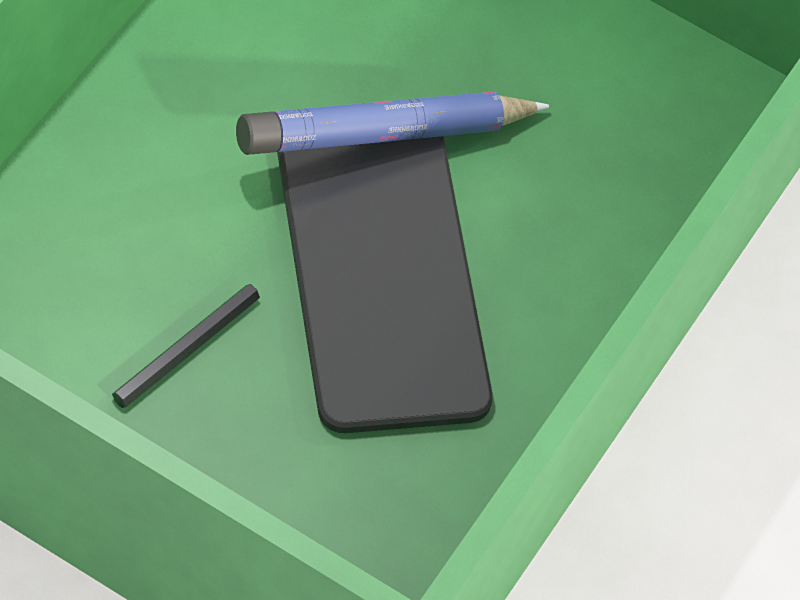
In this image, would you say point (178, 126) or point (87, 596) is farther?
point (178, 126)

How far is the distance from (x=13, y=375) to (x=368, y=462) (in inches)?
7.46

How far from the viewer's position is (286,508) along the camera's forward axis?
126.3 cm

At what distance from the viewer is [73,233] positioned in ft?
4.34

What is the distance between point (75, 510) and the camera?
3.938 ft

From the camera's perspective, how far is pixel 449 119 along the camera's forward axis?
1345 millimetres

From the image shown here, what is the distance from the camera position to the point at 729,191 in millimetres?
1227

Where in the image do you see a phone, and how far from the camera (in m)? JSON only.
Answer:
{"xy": [385, 286], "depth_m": 1.315}

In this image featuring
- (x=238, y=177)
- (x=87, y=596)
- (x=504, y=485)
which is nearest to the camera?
(x=504, y=485)

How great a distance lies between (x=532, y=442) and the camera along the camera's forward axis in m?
1.16

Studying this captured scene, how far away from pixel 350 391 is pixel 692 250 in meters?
0.17

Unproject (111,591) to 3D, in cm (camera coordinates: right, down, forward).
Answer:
(-11.7, 11.8, 123.8)

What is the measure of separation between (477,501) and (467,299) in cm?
9.4

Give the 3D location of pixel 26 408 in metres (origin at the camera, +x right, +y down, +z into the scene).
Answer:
(-0.141, 0.041, 1.156)

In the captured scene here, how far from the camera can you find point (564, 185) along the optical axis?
136.2 centimetres

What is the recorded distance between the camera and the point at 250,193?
4.402ft

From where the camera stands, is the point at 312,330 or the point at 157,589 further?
the point at 312,330

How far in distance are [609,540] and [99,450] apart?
241 millimetres
